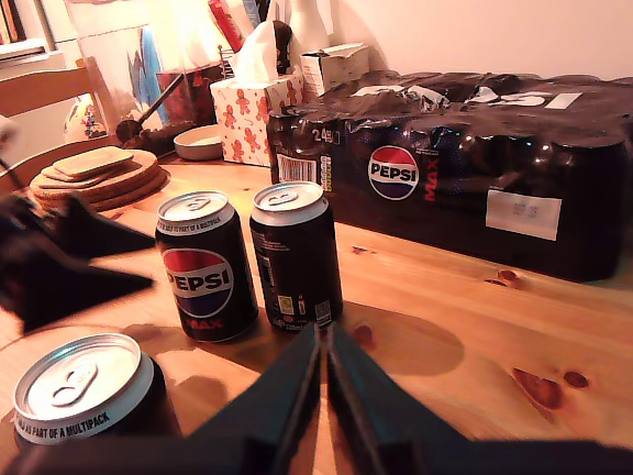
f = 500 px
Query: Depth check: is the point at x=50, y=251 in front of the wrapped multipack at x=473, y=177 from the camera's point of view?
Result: yes
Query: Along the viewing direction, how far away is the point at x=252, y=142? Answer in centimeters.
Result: The depth is 77.0 centimeters.
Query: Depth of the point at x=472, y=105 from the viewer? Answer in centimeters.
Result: Roughly 52.8 centimeters.
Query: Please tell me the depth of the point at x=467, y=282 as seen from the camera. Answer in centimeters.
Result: 44.6 centimeters, roughly.
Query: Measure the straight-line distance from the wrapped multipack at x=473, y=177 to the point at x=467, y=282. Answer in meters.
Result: ~0.094 meters
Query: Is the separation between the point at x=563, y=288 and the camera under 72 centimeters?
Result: yes
